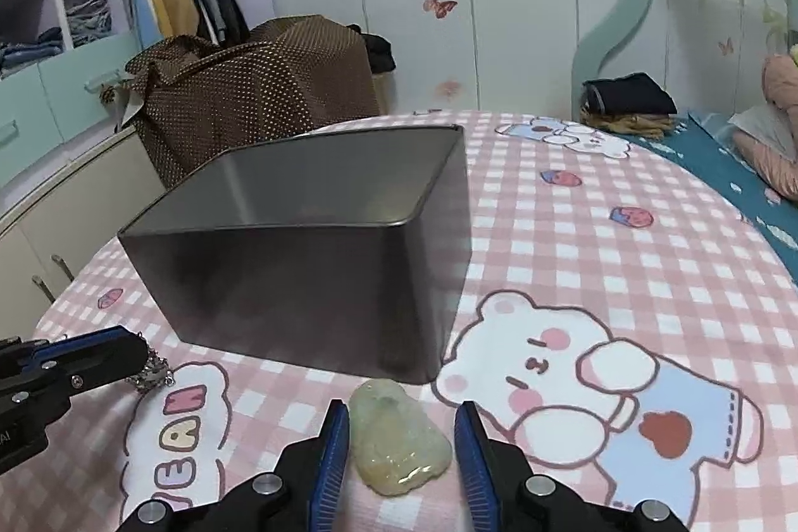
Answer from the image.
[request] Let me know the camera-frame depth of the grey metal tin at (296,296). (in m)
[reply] 0.125 metres
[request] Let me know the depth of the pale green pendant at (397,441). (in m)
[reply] 0.122 metres
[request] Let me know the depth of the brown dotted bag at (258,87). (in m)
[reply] 0.683 metres
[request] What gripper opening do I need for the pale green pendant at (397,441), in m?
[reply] 0.030 metres
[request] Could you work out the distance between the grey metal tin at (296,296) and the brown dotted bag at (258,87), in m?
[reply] 0.773 metres
